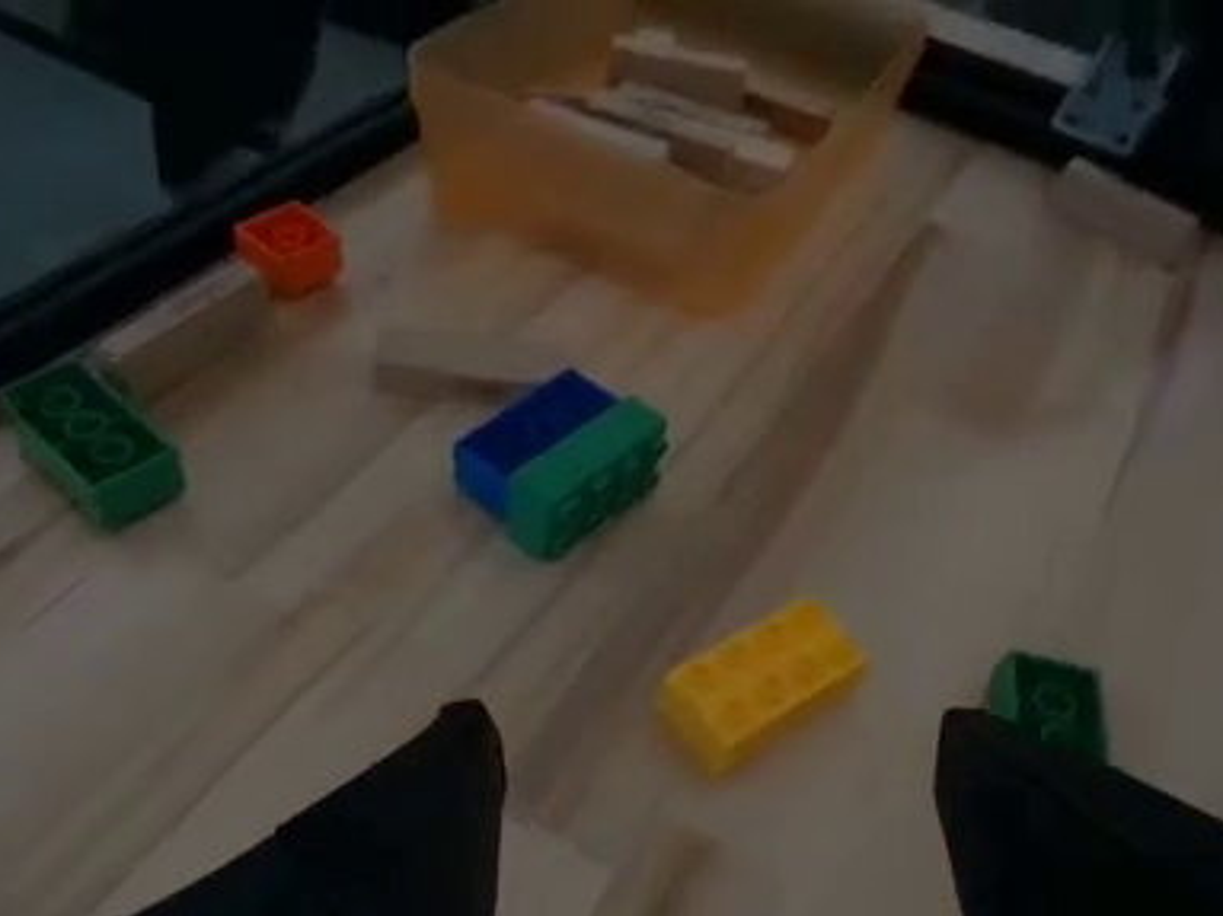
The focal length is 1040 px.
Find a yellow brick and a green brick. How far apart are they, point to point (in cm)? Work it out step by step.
Yellow brick: at (761, 678), depth ≈ 32.8 cm
Green brick: at (1048, 700), depth ≈ 33.9 cm
Difference in the image plane ≈ 9.6 cm
Depth difference = 33.9 − 32.8 = 1.1 cm
Distance = √(difference in the image plane² + depth difference²) = √(9.6² + 1.1²) = 9.7 cm
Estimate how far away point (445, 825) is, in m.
0.080
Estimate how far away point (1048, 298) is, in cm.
53.3
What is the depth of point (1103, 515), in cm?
43.2
